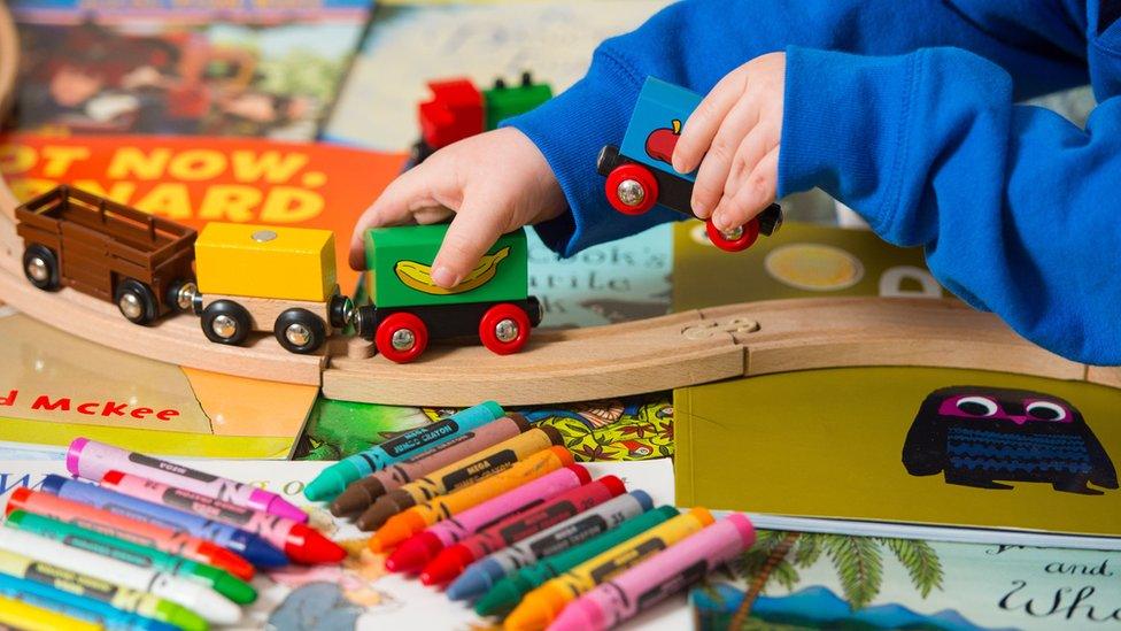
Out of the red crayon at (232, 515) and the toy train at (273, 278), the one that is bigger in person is the toy train.
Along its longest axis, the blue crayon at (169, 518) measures 3.6 inches.
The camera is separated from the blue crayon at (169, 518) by 27.9 inches.
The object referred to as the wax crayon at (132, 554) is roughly 3.6 inches long.
